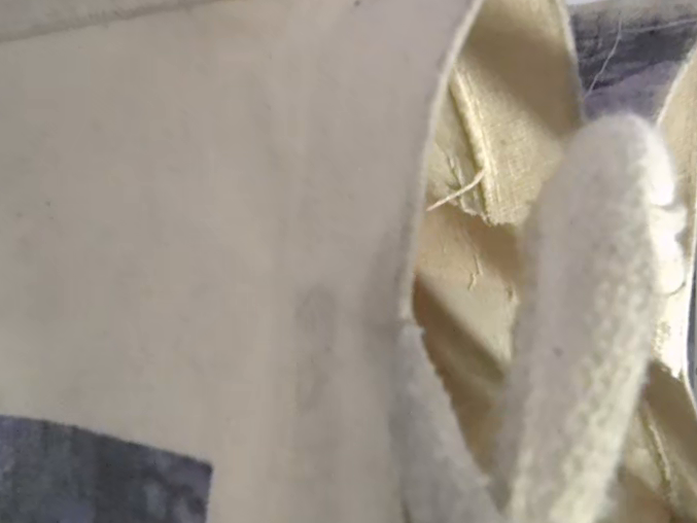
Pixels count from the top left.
Let me know the depth of the spot at pixel (591,438).

2.9 inches or so.

How far does the camera sit from the spot at pixel (315,151)?

Depth: 4.1 inches.

Report the depth value at the spot at pixel (353,195).

3.8 inches.

Range to the spot at pixel (343,136)?

Its depth is about 3.9 inches.

Does the spot at pixel (393,113) lie beyond 8.1 inches of the camera? Answer yes or no.

No.

Is the camera more than 2.7 inches away from the spot at pixel (307,147)? Answer yes or no.

Yes.

From the camera, how far is the spot at pixel (278,81)?

The camera is 4.3 inches from the spot at pixel (278,81).

Could you tell me how far apart the spot at pixel (307,147) and the spot at pixel (591,438) really are?

The distance is about 2.2 inches.

